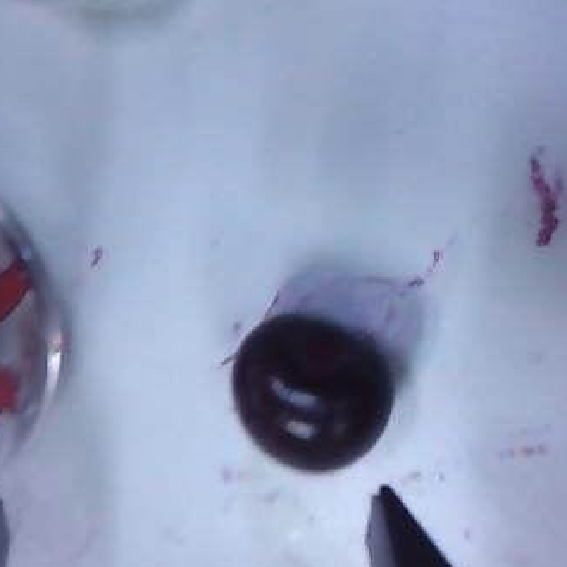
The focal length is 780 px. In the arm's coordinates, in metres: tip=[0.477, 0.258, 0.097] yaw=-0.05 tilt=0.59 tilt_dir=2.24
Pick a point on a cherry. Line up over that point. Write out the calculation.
Cherry: pixel (311, 390)
Going straight down, the gripper lands at: (301, 388)
Gap right in the image: about 0.001 m
Gap up in the image: about -0.001 m
Image right, in the arm's axes = (cos(yaw), sin(yaw)) = (cos(-0.05), sin(-0.05)) = (0.999, -0.050)
Image up, in the arm's axes = (-sin(yaw), cos(yaw)) = (0.050, 0.999)
Move = gap right * image right + gap up * image up = 0.001 * (0.999, -0.050) + (-0.001) * (0.050, 0.999) = (0.001, -0.001) m
New position = tip + move = (0.477, 0.258) + (0.001, -0.001) = (0.478, 0.257) m
Length of the move = sqrt(0.001^2 + (-0.001)^2) = 0.001 m
Lined up already (within 0.02 m)? 0.001 < 0.02, so yes
